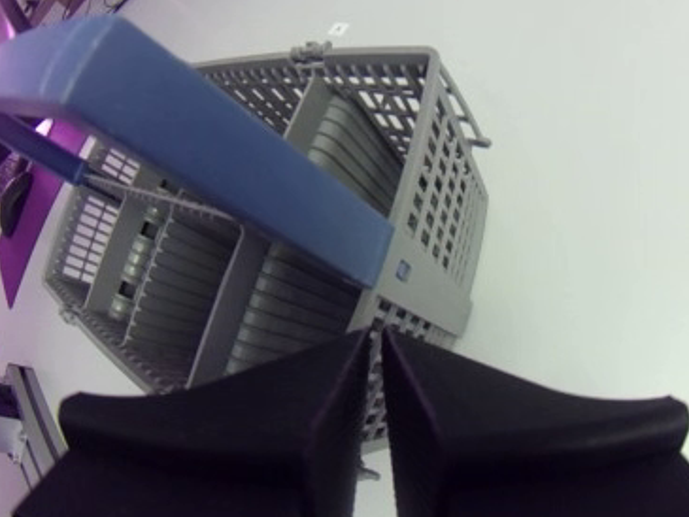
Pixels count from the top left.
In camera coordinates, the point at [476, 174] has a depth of 19 cm.
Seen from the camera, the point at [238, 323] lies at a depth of 17 cm.
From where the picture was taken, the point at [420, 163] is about 14 cm away.
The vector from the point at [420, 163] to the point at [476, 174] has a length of 7 cm.
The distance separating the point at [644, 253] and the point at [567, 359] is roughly 7 cm.
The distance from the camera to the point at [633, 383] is 17 cm.
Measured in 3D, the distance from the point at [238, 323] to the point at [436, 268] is 8 cm.
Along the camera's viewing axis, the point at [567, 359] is 19 cm out.
